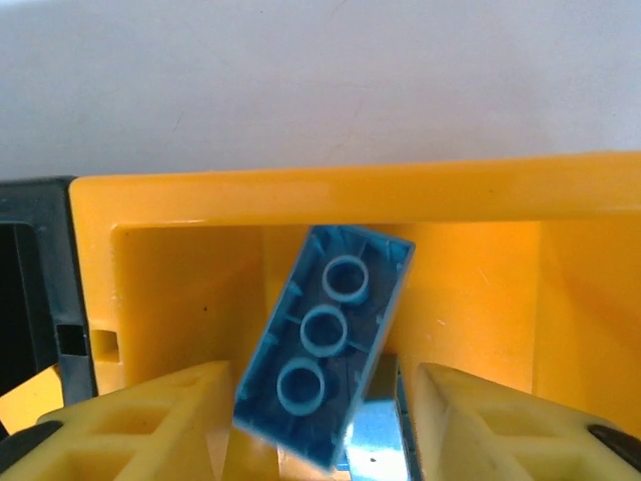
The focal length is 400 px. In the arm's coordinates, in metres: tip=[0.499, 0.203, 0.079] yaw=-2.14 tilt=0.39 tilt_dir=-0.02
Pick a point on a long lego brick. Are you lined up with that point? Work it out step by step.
Long lego brick: pixel (323, 342)
Going straight down, the gripper lands at: (329, 368)
Gap right in the picture ≈ -0.003 m
Gap up in the picture ≈ 0.004 m
Picture right, in the arm's axes = (cos(yaw), sin(yaw)) = (cos(-2.14), sin(-2.14)) = (-0.539, -0.842)
Picture up, in the arm's axes = (-sin(yaw), cos(yaw)) = (0.842, -0.539)
Move = gap right · picture right + gap up · picture up = -0.003 · (-0.539, -0.842) + 0.004 · (0.842, -0.539) = (0.005, 0.000) m
Target = tip + move = (0.499, 0.203) + (0.005, 0.000) = (0.504, 0.203) m
Length of the move = √(0.005² + 0.000²) = 0.005 m
Lined up (within 0.02 m)? 0.005 < 0.02, so yes
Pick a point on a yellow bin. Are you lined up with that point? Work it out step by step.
Yellow bin: pixel (301, 195)
Going straight down, the gripper lands at: (329, 368)
Gap right in the picture ≈ 0.000 m
Gap up in the picture ≈ 0.044 m
Picture right, in the arm's axes = (cos(yaw), sin(yaw)) = (cos(-2.14), sin(-2.14)) = (-0.539, -0.842)
Picture up, in the arm's axes = (-sin(yaw), cos(yaw)) = (0.842, -0.539)
Move = gap right · picture right + gap up · picture up = 0.000 · (-0.539, -0.842) + 0.044 · (0.842, -0.539) = (0.037, -0.024) m
Target = tip + move = (0.499, 0.203) + (0.037, -0.024) = (0.536, 0.179) m
Length of the move = √(0.037² + (-0.024)²) = 0.044 m
Lined up (within 0.02 m)? 0.044 ≥ 0.02, so no
